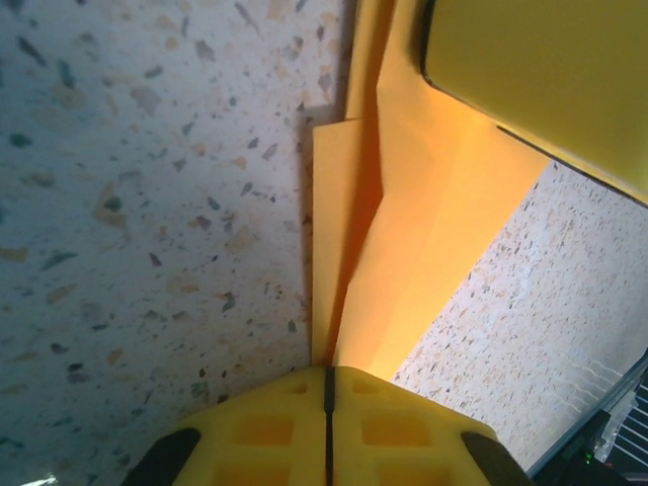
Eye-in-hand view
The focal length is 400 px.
The range from the camera to the surface at (x=43, y=253) is 1.9 inches.
The range from the camera to the surface at (x=100, y=303) is 2.2 inches.
The range from the camera to the surface at (x=165, y=378) is 2.6 inches.
The range from the camera to the surface at (x=324, y=17) is 2.4 inches.
The range from the camera to the surface at (x=551, y=251) is 6.2 inches.
The range from the camera to the surface at (x=321, y=421) is 2.6 inches.
Measured point to point, the surface at (x=321, y=421) and the surface at (x=551, y=251) are 5.2 inches apart.
Measured in 3D, the distance from the surface at (x=324, y=17) to the surface at (x=261, y=134) is 0.8 inches.
